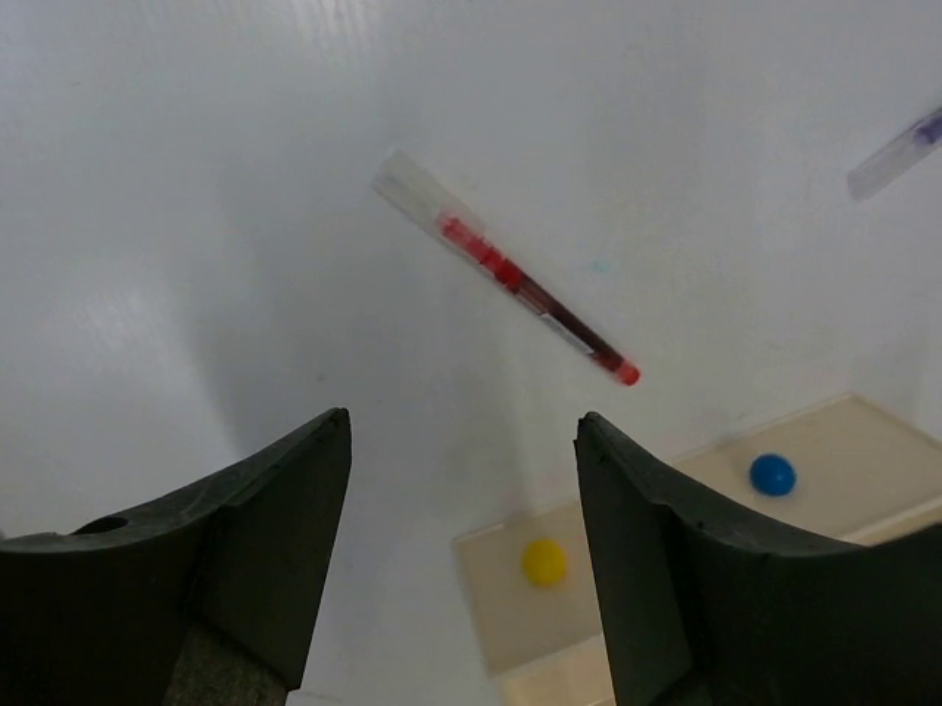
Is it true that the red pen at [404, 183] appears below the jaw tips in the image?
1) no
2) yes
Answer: 1) no
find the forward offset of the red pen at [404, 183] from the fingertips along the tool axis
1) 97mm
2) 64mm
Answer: 1) 97mm
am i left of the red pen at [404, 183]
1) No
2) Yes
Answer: 1) No
